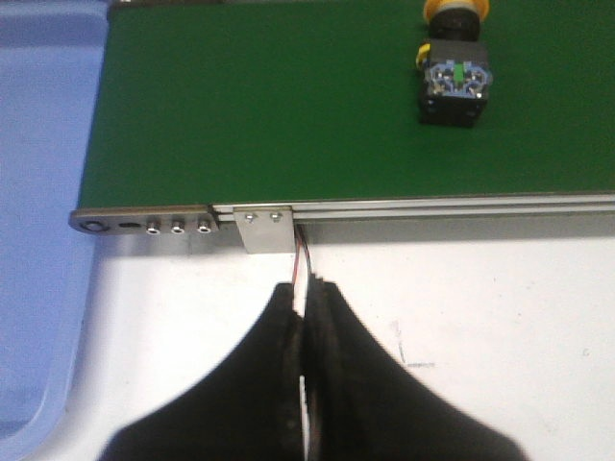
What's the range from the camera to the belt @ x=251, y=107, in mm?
291 mm
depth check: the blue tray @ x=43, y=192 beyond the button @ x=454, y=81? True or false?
true
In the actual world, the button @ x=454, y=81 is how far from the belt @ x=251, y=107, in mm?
120 mm
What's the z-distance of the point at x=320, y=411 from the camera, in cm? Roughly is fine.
9 cm
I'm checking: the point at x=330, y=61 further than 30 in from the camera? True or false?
false
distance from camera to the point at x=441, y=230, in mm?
331 mm
